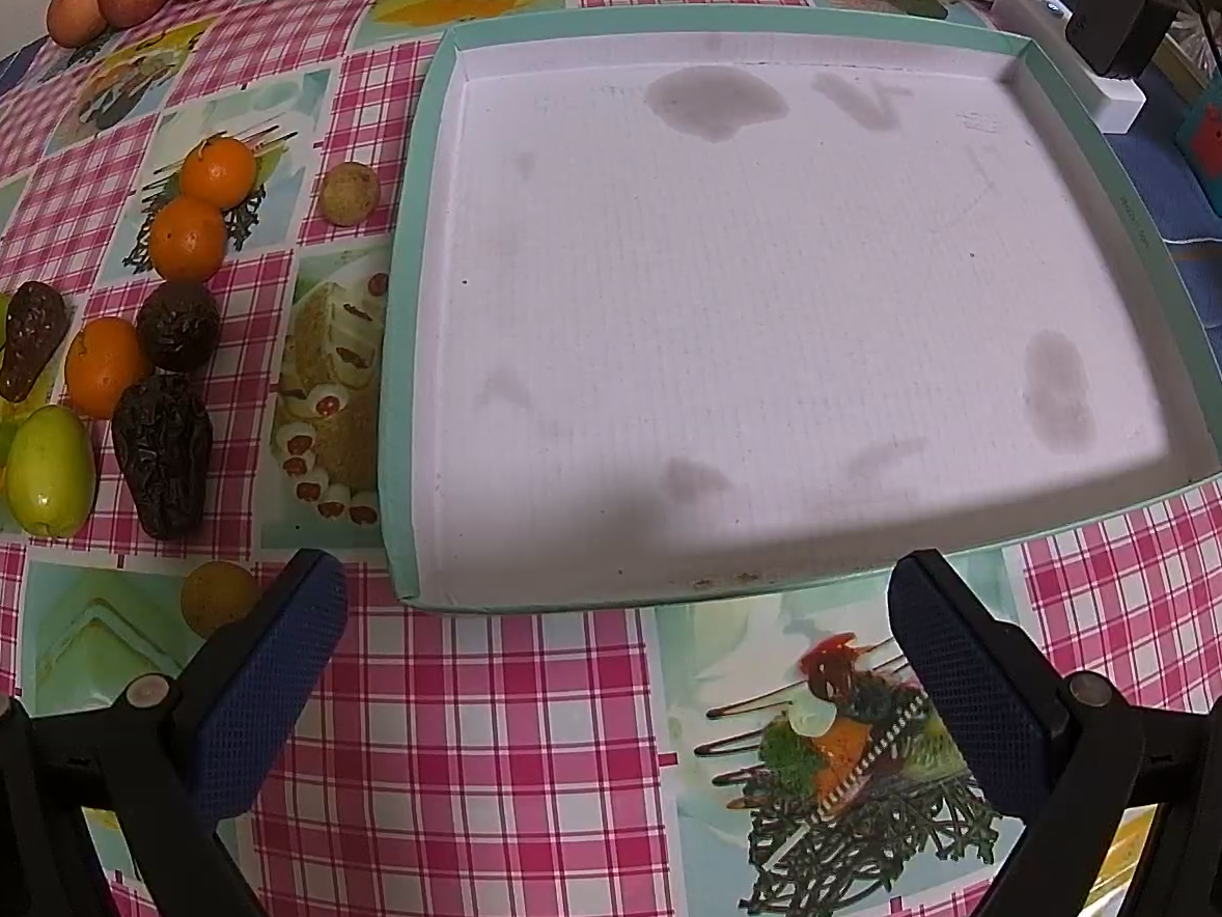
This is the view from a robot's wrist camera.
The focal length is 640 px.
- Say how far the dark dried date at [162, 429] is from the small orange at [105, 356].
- 50 mm
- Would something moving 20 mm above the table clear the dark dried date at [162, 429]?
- no
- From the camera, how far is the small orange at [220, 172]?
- 224 mm
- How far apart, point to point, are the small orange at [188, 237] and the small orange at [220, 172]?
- 35 mm
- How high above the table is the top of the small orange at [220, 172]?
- 29 mm
